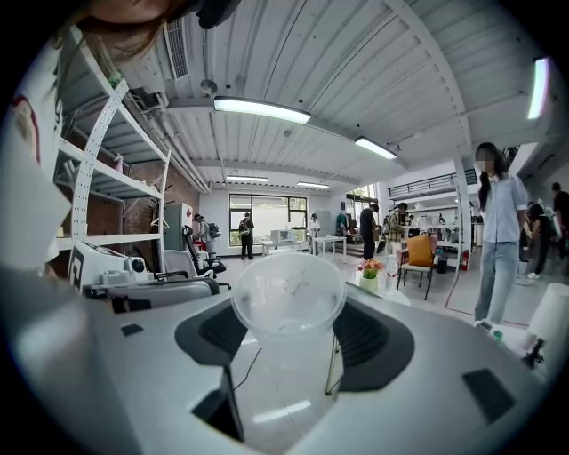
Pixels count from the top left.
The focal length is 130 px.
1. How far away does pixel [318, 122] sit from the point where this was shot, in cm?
188.7
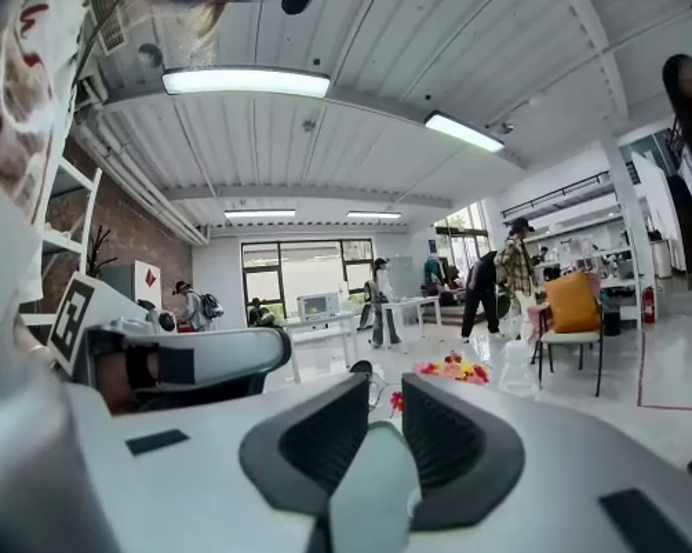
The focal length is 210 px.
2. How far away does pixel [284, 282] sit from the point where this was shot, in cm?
514.3
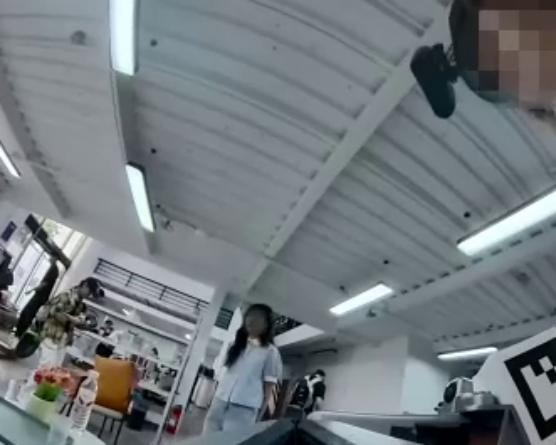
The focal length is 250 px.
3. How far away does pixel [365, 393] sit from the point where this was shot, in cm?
427.9
